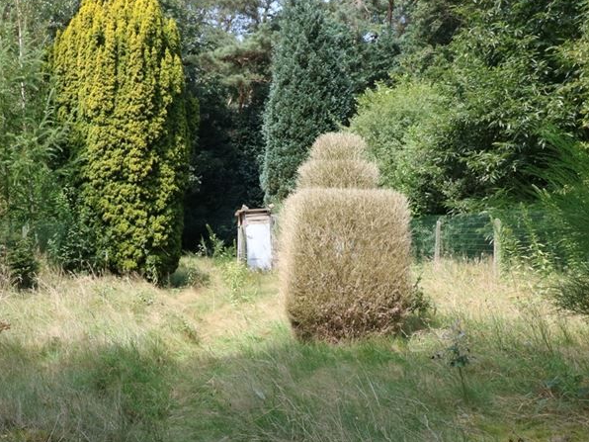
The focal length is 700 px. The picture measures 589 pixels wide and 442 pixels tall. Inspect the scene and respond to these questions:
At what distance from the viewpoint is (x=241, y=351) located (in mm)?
6634

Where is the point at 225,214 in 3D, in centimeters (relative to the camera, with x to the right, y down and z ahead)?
(-255, -22, 2567)

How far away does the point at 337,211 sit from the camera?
6.85m

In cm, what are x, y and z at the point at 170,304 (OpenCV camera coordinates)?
(-177, 118, 979)

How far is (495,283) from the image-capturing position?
362 inches

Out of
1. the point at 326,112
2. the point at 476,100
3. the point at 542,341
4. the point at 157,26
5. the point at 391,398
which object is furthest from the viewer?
the point at 326,112

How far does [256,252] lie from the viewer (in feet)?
51.9

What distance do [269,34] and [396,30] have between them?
6141 millimetres

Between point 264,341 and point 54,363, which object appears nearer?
point 54,363

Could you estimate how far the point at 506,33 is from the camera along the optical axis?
14.3 m

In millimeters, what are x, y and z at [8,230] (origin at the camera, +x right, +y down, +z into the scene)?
(-4058, 134, 9647)

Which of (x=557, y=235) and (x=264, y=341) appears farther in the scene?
(x=264, y=341)

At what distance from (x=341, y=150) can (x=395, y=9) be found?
75.7 ft

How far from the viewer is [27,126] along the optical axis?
10.2m

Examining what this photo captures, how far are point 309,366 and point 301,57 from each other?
19200 millimetres

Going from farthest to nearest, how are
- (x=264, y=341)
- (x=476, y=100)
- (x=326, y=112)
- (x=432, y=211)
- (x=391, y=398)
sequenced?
(x=326, y=112)
(x=432, y=211)
(x=476, y=100)
(x=264, y=341)
(x=391, y=398)

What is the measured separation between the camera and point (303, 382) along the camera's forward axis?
5017 millimetres

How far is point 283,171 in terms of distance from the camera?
2317cm

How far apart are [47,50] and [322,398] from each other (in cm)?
945

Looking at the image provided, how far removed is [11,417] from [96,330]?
9.12 ft

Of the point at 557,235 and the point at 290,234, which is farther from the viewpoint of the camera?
the point at 290,234

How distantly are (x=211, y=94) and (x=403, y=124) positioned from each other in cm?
911

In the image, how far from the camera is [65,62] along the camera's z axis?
11.5m
